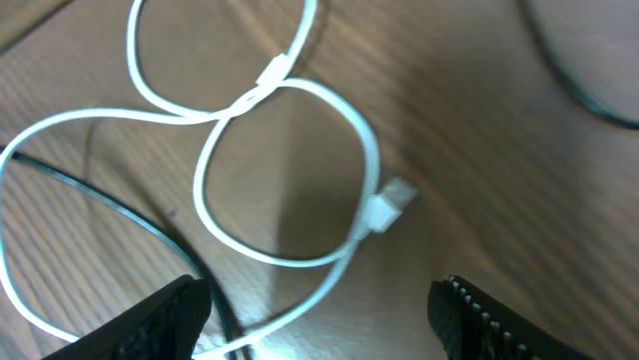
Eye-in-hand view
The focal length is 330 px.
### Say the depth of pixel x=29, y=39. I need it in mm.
184

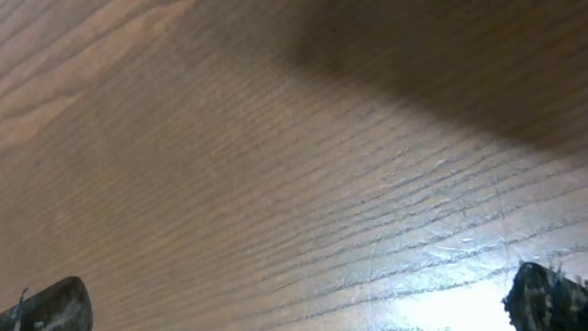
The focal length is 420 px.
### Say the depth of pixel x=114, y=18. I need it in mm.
216

